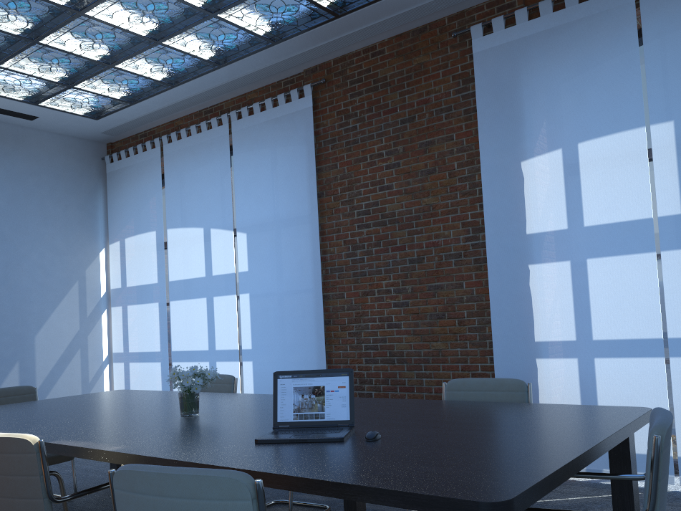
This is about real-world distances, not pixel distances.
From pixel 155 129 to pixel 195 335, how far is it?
2822 mm

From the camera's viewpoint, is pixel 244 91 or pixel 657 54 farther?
pixel 244 91

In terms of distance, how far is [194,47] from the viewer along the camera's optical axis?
20.4 feet

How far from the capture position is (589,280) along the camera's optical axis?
482cm

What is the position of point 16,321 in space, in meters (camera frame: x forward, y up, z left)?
(7.81, -0.81, 3.96)

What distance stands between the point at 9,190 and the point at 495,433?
7.30m

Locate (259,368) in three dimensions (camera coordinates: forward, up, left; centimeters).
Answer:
(693, -124, 89)

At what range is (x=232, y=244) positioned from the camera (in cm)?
729

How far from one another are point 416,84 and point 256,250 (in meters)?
2.49

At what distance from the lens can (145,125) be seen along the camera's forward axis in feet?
27.5

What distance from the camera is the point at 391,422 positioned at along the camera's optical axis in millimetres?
3040

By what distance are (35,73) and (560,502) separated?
20.6 feet

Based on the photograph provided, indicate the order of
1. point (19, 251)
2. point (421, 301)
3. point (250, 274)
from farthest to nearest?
point (19, 251) > point (250, 274) > point (421, 301)

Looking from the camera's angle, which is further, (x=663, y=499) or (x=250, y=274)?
(x=250, y=274)

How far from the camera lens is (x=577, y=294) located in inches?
192

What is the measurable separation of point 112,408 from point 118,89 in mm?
4141

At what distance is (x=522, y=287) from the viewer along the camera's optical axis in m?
5.14

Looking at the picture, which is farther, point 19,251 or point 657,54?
point 19,251

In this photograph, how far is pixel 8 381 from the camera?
25.1 ft

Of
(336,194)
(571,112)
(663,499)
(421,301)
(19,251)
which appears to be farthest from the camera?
(19,251)

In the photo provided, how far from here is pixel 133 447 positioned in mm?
2766

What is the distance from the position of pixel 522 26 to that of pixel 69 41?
4.05 metres

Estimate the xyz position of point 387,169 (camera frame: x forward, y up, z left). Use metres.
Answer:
(6.11, 0.82, -0.45)
